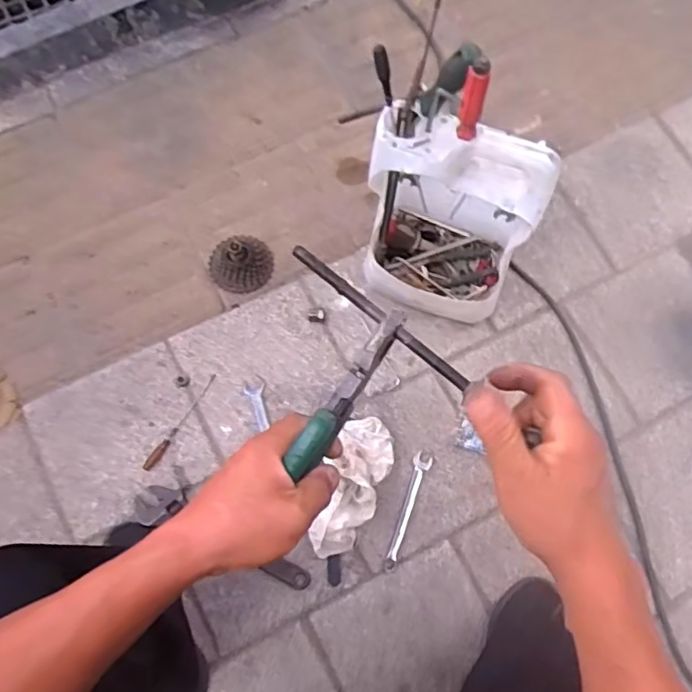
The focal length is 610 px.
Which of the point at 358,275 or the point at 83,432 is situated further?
the point at 358,275

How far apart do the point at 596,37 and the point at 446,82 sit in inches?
27.81

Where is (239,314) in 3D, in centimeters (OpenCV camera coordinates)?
(-17.8, -4.9, 104.1)

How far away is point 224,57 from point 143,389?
0.667 metres

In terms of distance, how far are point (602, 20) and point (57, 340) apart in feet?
3.912

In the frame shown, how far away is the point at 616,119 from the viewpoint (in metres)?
1.189

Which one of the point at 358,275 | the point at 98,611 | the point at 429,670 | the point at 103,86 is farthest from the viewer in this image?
the point at 103,86

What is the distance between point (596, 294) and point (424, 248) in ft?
1.022

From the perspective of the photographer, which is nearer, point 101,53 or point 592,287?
point 592,287

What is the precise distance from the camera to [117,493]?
3.041 ft

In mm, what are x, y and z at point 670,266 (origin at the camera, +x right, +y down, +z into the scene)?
(574, -138, 1072)

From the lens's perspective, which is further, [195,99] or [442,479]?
[195,99]

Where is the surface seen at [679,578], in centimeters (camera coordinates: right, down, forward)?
(52.0, 36.2, 89.5)

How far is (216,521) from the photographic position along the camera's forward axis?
398 millimetres

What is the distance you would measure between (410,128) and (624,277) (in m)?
0.504

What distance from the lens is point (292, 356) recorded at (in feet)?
3.391

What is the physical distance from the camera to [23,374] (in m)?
1.001

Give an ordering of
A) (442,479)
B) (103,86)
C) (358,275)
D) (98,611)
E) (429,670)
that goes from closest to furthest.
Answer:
(98,611)
(429,670)
(442,479)
(358,275)
(103,86)

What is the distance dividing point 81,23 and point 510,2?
2.641 ft

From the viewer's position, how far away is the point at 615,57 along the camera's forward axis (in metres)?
1.225

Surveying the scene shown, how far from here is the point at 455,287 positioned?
3.418 ft

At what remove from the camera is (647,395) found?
992mm

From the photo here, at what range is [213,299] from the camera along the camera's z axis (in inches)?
41.07
